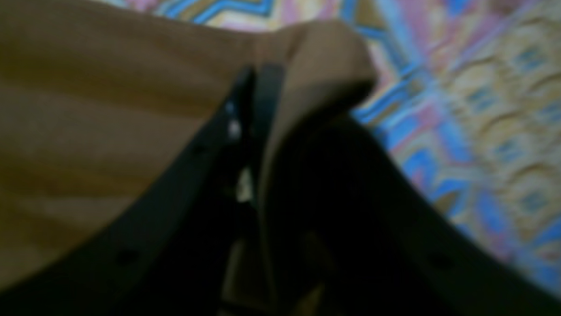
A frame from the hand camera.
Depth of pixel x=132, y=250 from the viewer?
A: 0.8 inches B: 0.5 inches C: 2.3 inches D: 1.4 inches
C

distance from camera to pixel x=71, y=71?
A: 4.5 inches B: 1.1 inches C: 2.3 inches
A

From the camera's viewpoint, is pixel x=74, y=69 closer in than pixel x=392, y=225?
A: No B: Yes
A

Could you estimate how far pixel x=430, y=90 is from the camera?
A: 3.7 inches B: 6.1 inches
B

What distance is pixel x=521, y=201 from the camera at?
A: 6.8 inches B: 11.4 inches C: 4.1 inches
A

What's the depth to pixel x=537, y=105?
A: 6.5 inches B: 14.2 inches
A

